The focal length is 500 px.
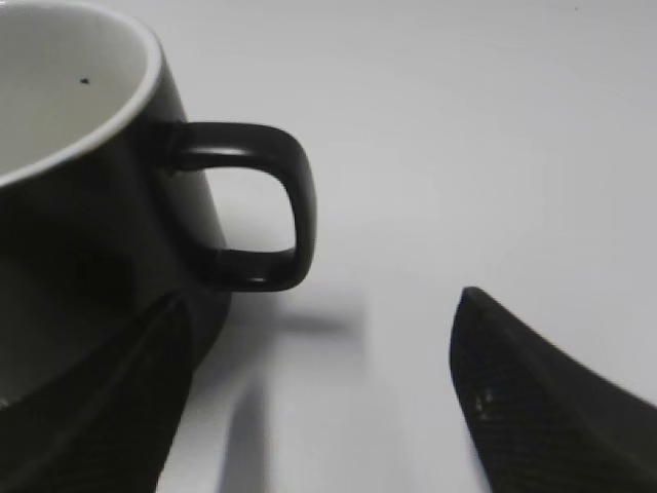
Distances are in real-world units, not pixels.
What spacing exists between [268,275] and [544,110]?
0.566 ft

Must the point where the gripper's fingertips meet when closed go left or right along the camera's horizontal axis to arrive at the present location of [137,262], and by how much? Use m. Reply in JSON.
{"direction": "left", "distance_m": 0.042}

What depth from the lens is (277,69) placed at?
0.863ft

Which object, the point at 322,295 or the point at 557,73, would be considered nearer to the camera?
the point at 322,295

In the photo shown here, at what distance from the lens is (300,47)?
0.912ft

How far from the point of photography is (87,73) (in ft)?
0.466

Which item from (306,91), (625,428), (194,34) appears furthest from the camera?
(194,34)

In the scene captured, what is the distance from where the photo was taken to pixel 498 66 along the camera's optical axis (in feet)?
0.888

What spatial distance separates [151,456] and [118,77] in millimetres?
96

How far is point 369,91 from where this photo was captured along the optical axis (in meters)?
0.252

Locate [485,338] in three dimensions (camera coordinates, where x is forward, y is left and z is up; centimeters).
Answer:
(10.1, -3.1, -2.2)

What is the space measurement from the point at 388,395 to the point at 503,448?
2.17 inches

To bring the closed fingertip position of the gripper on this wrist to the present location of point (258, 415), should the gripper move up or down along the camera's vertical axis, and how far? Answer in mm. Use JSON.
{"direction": "down", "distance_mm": 28}

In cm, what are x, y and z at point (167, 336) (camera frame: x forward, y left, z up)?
(10.3, 3.3, -2.2)

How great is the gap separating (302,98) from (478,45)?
0.365 feet

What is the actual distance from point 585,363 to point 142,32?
15.6 cm

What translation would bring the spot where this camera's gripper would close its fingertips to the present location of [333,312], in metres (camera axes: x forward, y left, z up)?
(0.045, -0.002, -0.003)

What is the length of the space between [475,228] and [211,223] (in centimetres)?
10.2

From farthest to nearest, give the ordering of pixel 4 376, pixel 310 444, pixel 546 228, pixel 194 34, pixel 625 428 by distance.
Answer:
1. pixel 194 34
2. pixel 546 228
3. pixel 310 444
4. pixel 4 376
5. pixel 625 428

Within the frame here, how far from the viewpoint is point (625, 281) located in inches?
6.98

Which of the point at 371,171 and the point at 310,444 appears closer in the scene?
the point at 310,444

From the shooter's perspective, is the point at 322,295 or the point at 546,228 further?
the point at 546,228

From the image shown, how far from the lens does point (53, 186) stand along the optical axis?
0.290ft

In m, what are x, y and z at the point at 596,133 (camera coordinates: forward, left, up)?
(0.233, -0.122, 0.044)

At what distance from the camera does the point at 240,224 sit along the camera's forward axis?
19.0 cm

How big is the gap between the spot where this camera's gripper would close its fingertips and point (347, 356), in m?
0.038

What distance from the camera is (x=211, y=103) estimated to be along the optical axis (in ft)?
0.792
